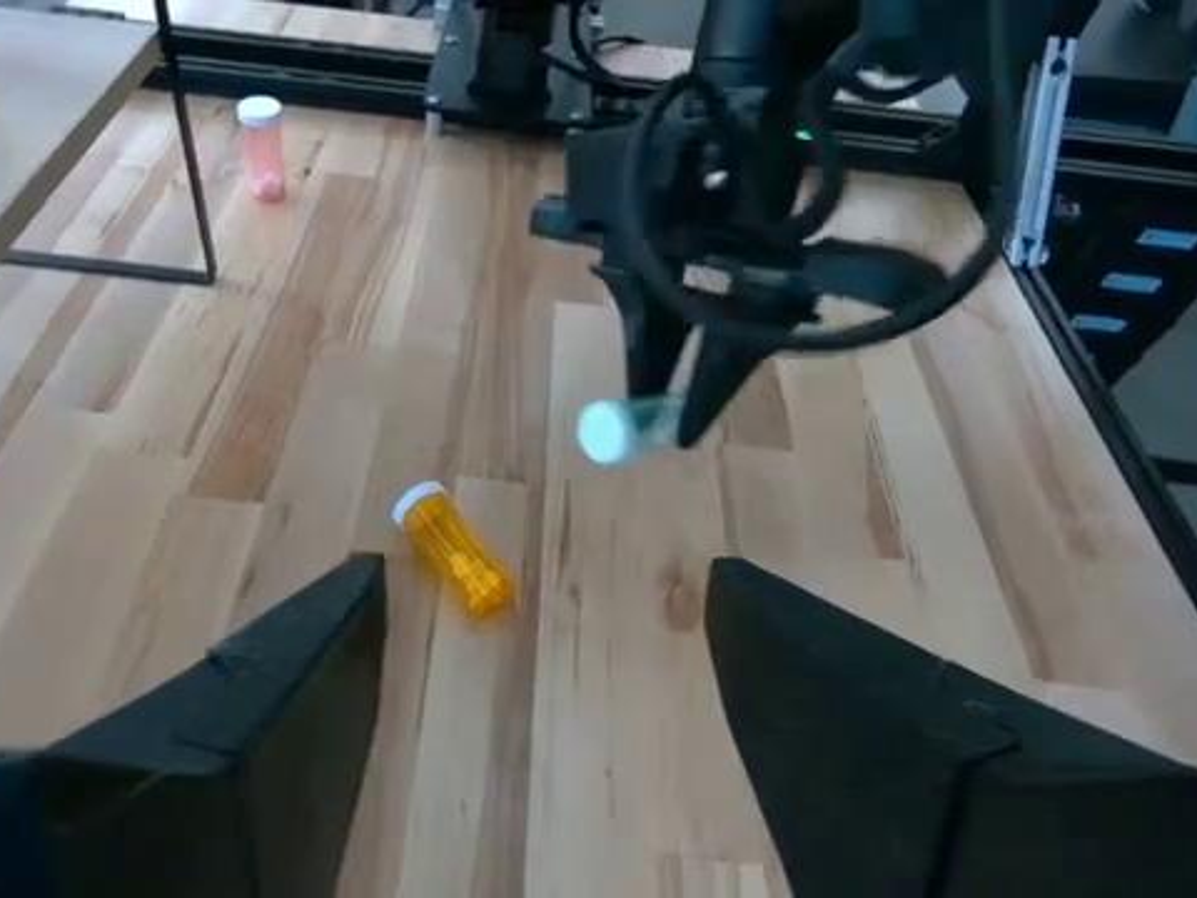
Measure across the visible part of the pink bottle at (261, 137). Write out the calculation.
Actual size ≈ 6.3 cm
Endpoints: (258, 95), (266, 200)
Size in pixels = sqrt((266 - 258)^2 + (200 - 95)^2) = 105 px
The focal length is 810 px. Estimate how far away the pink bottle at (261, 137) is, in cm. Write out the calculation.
Depth = focal length * actual size / size in pixels = 810 * 6.3 / 105 = 48.6 cm
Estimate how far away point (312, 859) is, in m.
0.074
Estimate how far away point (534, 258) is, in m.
0.513
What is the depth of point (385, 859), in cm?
28.3
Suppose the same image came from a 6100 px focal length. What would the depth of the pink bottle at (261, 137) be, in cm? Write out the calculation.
Depth = focal length * actual size / size in pixels = 6100 * 6.3 / 105 = 366.0 cm
